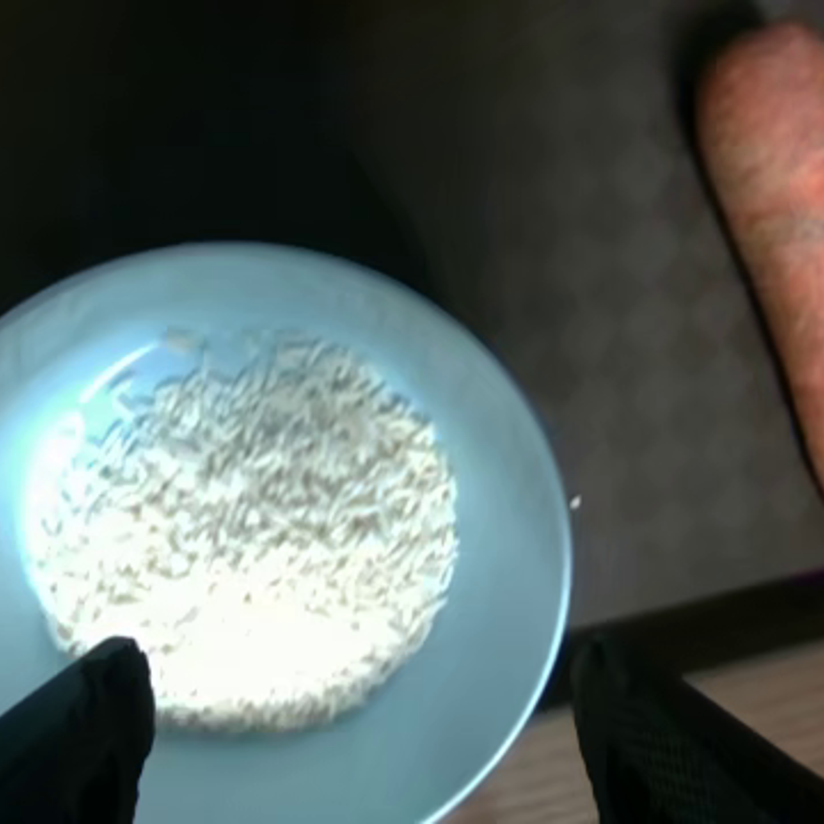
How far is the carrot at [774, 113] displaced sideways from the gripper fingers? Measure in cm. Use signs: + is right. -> +8
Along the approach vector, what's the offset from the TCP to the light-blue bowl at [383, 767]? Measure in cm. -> 4
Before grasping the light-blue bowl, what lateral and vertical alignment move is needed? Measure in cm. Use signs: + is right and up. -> (+1, -6)
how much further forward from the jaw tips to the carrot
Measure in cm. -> 9
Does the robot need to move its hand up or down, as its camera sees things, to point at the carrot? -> up
